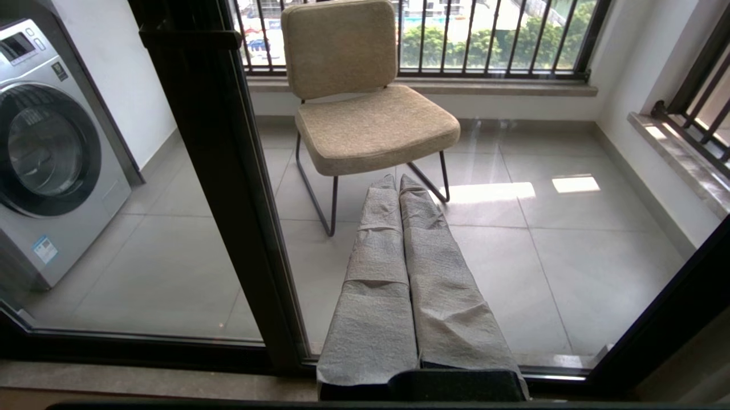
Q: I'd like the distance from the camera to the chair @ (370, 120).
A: 1.54 m
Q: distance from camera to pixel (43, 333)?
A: 1.19 m
